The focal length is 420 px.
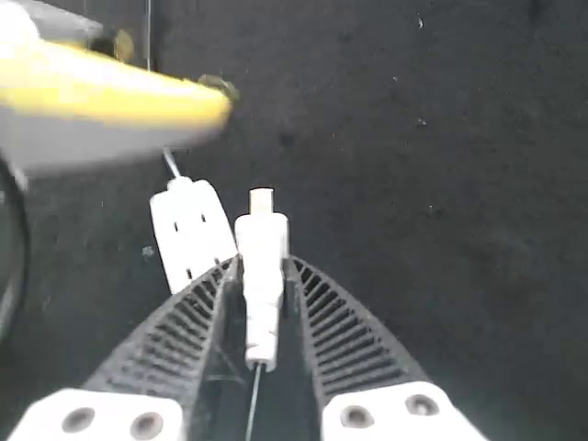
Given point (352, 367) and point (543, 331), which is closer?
point (352, 367)

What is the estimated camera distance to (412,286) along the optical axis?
184 millimetres

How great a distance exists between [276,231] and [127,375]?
0.183 ft

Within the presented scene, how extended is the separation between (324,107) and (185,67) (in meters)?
0.076

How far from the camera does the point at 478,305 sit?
0.595 ft

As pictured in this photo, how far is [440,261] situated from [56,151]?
156mm

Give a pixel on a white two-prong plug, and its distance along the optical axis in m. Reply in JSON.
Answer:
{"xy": [262, 277], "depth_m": 0.118}

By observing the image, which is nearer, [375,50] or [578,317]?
[578,317]

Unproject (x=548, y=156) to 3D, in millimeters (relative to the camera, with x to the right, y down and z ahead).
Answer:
(125, -28, 202)

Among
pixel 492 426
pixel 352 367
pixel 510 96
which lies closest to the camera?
pixel 352 367

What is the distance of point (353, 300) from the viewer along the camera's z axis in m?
0.103

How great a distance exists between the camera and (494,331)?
178 millimetres

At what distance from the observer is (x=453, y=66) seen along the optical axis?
0.713 ft

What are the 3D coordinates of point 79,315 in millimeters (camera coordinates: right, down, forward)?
(-91, 44, 183)

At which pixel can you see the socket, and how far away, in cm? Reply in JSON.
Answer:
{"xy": [191, 231], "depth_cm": 17.6}

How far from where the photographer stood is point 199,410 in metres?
0.080

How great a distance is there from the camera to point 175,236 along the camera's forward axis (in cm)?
17.6

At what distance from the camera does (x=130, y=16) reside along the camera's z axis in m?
0.228

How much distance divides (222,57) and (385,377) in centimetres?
18.6
